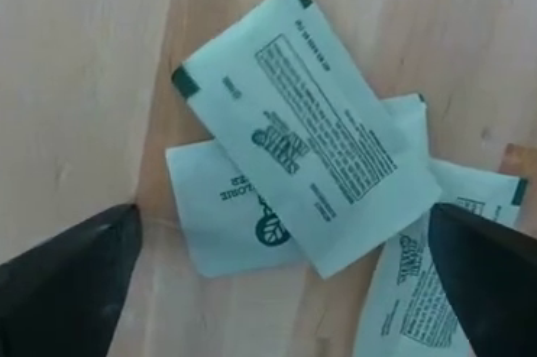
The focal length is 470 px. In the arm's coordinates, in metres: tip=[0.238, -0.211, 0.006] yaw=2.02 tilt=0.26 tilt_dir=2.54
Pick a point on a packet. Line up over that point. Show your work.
Packet: at (303, 125)
Where the gripper would land: (284, 223)
Error right in the picture ~ 0.004 m
Error up in the picture ~ 0.024 m
Picture right, in the arm's axes = (cos(yaw), sin(yaw)) = (cos(2.02), sin(2.02)) = (-0.434, 0.901)
Picture up, in the arm's axes = (-sin(yaw), cos(yaw)) = (-0.901, -0.434)
Move = error right * picture right + error up * picture up = 0.004 * (-0.434, 0.901) + 0.024 * (-0.901, -0.434) = (-0.023, -0.007) m
New position = tip + move = (0.238, -0.211) + (-0.023, -0.007) = (0.215, -0.218) m
Length of the move = sqrt((-0.023)**2 + (-0.007)**2) = 0.024 m
Already lined up (within 0.02 m)? 0.024 >= 0.02, so no
